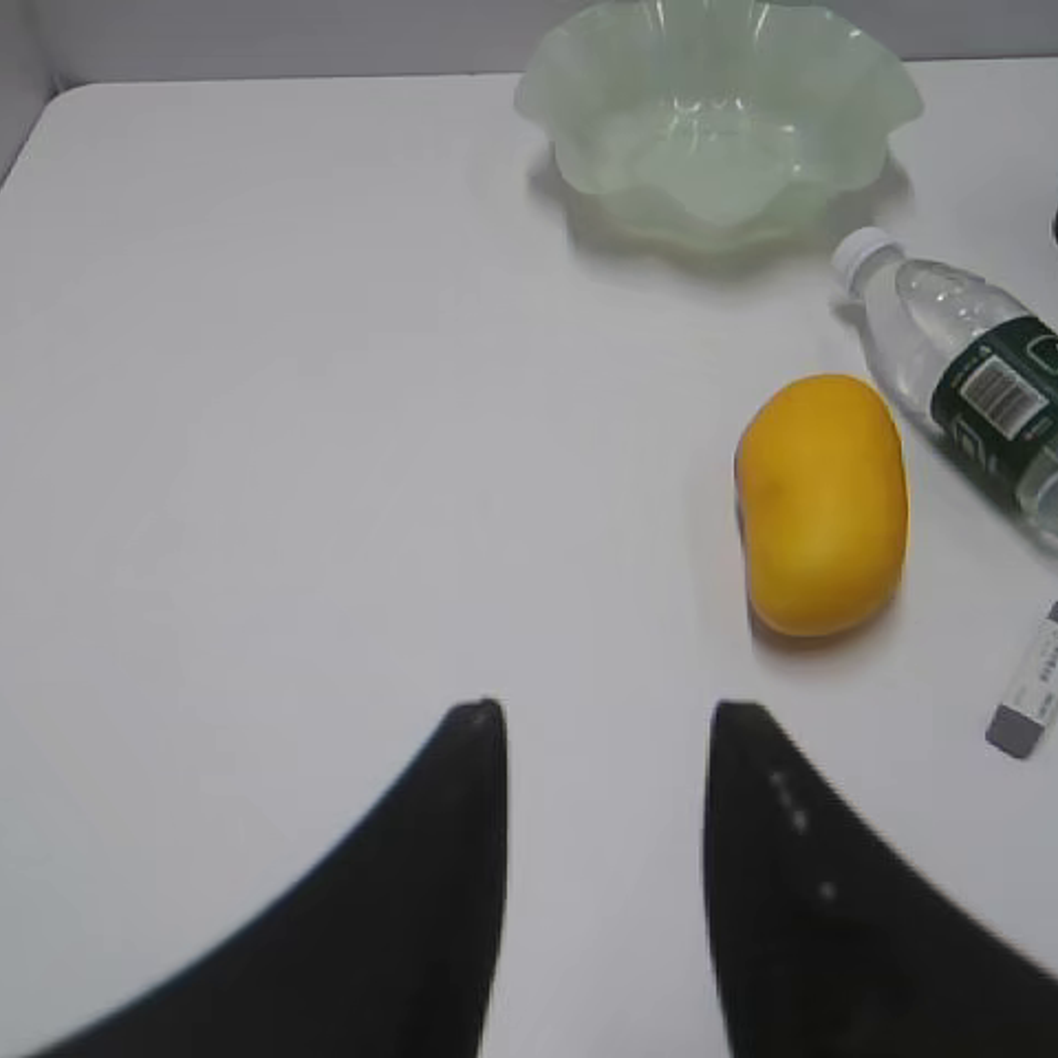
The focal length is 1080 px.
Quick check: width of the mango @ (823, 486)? ~0.060 meters
